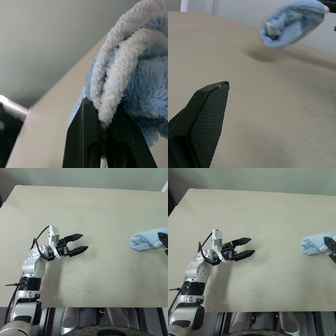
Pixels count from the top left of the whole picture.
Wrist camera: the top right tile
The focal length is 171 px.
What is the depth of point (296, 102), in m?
0.25
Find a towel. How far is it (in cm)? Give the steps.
Location: (290, 21)
Edge pixels: (261, 40), (323, 3)
Size in pixels = sqrt((323 - 261)**2 + (40 - 3)**2) = 72 px
Actual size ~ 14.1 cm
Distance from the camera = focal length * actual size / size in pixels = 171 * 14.1 / 72 = 33.5 cm
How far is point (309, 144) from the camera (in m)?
0.18
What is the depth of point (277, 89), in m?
0.28
